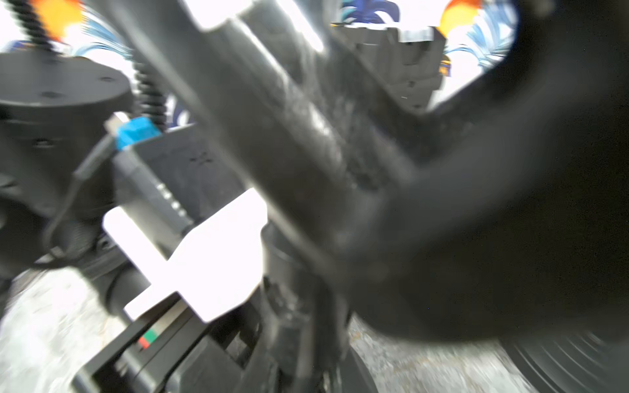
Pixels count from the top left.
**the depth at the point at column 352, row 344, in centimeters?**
6.9

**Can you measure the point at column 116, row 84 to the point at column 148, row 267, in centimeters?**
9.2

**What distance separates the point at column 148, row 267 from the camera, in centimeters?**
7.2

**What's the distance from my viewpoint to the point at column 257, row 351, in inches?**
2.5

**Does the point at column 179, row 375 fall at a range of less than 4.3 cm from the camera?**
Nope

